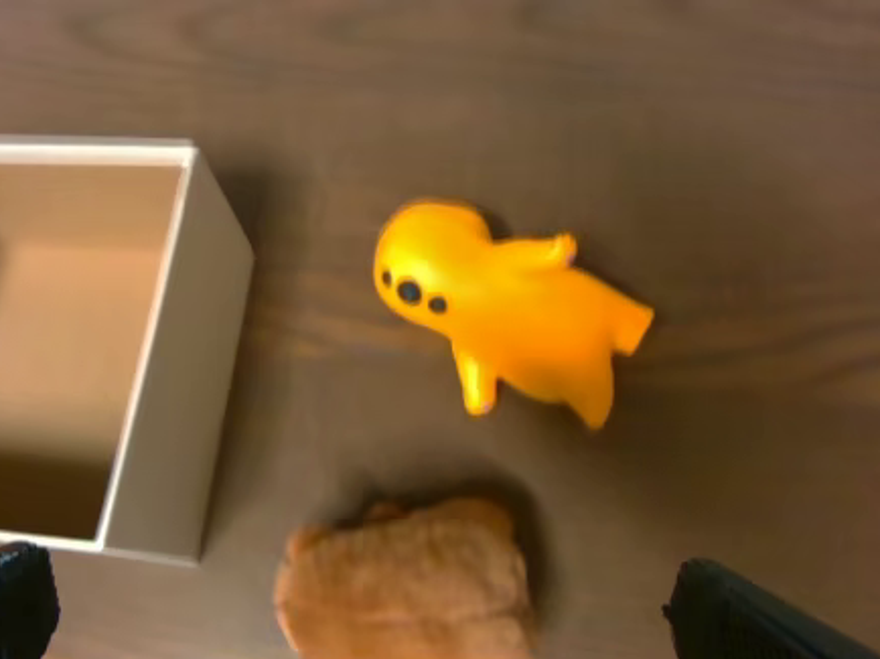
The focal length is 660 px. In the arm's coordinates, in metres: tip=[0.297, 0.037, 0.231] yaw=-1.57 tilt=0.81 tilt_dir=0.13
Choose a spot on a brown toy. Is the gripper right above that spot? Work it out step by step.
Brown toy: at (400, 595)
Where the gripper would land: (417, 612)
Gap right in the image ≈ -0.006 m
Gap up in the image ≈ 0.006 m
Image right, in the arm's axes = (cos(yaw), sin(yaw)) = (cos(-1.57), sin(-1.57)) = (0.001, -1.000)
Image up, in the arm's axes = (-sin(yaw), cos(yaw)) = (1.000, 0.001)
Move = gap right * image right + gap up * image up = -0.006 * (0.001, -1.000) + 0.006 * (1.000, 0.001) = (0.006, 0.006) m
Goal = tip + move = (0.297, 0.037) + (0.006, 0.006) = (0.303, 0.043) m
Length of the move = sqrt(0.006^2 + 0.006^2) = 0.008 m
Lined up (within 0.02 m)? 0.008 < 0.02, so yes
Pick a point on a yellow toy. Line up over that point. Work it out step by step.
Yellow toy: at (536, 323)
Where the gripper would land: (417, 612)
Gap right in the image ≈ 0.056 m
Gap up in the image ≈ 0.124 m
Image right, in the arm's axes = (cos(yaw), sin(yaw)) = (cos(-1.57), sin(-1.57)) = (0.001, -1.000)
Image up, in the arm's axes = (-sin(yaw), cos(yaw)) = (1.000, 0.001)
Move = gap right * image right + gap up * image up = 0.056 * (0.001, -1.000) + 0.124 * (1.000, 0.001) = (0.124, -0.056) m
Goal = tip + move = (0.297, 0.037) + (0.124, -0.056) = (0.421, -0.019) m
Length of the move = sqrt(0.124^2 + (-0.056)^2) = 0.136 m
Already lined up (within 0.02 m)? 0.136 >= 0.02, so no
